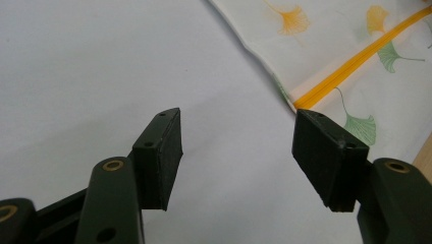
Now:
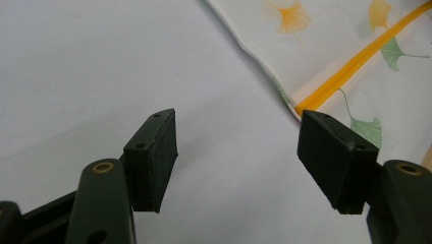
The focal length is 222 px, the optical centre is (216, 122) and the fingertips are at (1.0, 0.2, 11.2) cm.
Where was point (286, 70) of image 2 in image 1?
[286, 69]
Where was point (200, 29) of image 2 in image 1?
[205, 30]
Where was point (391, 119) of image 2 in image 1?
[386, 117]
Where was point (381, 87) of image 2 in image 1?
[377, 87]
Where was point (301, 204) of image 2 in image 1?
[296, 200]
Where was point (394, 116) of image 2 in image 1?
[389, 114]
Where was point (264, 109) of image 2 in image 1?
[264, 104]
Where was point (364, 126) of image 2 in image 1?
[359, 123]
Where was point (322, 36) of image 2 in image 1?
[321, 38]
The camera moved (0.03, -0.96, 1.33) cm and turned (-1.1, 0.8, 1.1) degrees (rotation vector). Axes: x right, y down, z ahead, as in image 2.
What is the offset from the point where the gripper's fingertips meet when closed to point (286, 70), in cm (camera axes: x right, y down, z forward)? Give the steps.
Match in image 1: (286, 69)
Lens distortion: small
Corrected for the turn = (286, 69) rotated by (1.1, -0.8, -1.1) degrees = (282, 63)
Disparity in y = 63 − 70 = -7 px, too small to triangulate
Depth ≈ 19.2 cm
Right of the camera = (x − centre x) × depth / focal length = (286 − 216) × 19.2 / 222 = 6.1 cm
Down from the camera = (y − centre y) × depth / focal length = (70 − 122) × 19.2 / 222 = -4.5 cm
From the fingertips = (right, down, depth) − fingertips = (6.1, -4.5, 19.2) − (1.0, 0.2, 11.2) = (5.1, -4.7, 8.0) cm
Between the fingers? no
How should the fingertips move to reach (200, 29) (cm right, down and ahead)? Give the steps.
Match in image 1: (205, 30)
Lens distortion: small
Corrected for the turn = (205, 30) rotated by (1.1, -0.8, -1.1) degrees = (200, 25)
Disparity in y = 25 − 29 = -4 px, too small to triangulate
Depth ≈ 18.0 cm
Right of the camera = (x − centre x) × depth / focal length = (200 − 216) × 18.0 / 222 = -1.3 cm
Down from the camera = (y − centre y) × depth / focal length = (29 − 122) × 18.0 / 222 = -7.5 cm
From the fingertips = (right, down, depth) − fingertips = (-1.3, -7.5, 18.0) − (1.0, 0.2, 11.2) = (-2.3, -7.7, 6.8) cm
Between the fingers? no
